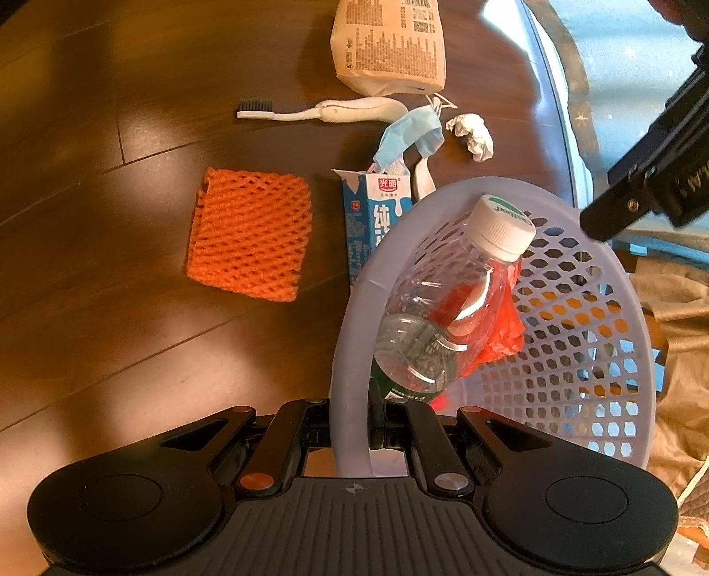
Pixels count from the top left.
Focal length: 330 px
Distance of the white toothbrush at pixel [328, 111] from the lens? about 24.4cm
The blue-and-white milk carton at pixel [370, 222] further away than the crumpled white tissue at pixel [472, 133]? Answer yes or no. no
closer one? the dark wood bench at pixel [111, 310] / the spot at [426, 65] the dark wood bench at pixel [111, 310]
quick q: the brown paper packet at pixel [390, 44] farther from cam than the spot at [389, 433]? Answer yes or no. yes
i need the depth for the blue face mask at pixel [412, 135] about 26.2cm
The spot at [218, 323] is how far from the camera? about 23.7cm
